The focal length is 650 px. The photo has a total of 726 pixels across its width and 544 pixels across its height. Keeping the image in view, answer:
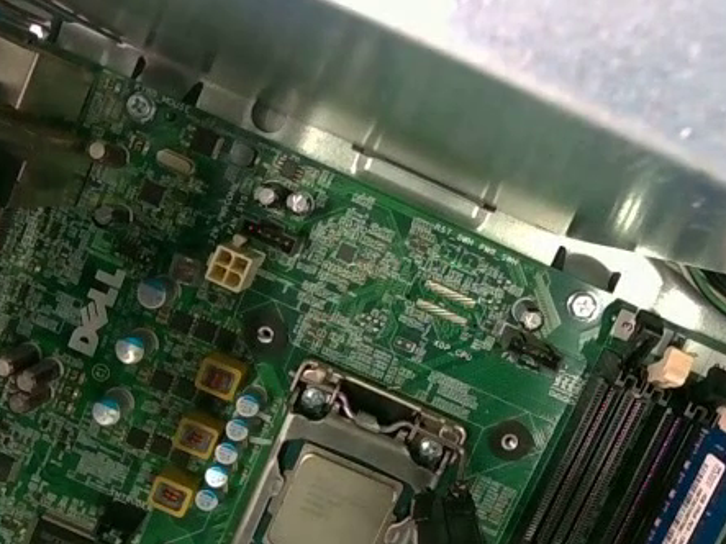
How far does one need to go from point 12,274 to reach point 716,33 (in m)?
0.198

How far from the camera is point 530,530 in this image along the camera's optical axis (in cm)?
18.4

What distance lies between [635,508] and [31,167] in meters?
0.182

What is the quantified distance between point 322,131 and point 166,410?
9.2 cm

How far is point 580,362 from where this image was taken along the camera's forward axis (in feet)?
0.595

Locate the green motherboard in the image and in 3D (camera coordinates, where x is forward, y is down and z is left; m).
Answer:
[371,276], at (0.184, 0.001, -0.003)

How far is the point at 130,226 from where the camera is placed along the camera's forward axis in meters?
0.187

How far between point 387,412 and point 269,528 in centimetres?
4.8

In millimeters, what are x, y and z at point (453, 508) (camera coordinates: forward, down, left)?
(136, 50, -19)

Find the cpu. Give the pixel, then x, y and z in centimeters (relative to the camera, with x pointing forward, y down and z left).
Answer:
[326,507], at (18.5, 6.7, 1.0)

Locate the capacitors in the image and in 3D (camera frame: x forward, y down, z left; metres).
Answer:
[236, 430], at (0.182, 0.044, 0.035)

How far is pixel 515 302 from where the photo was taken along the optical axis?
0.594 feet

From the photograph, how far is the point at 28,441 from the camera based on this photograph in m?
0.196

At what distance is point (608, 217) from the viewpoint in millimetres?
83

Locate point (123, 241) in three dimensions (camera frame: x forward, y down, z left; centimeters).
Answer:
(18.8, -0.9, 6.8)

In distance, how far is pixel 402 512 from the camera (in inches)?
7.19

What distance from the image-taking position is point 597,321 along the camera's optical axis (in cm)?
18.0
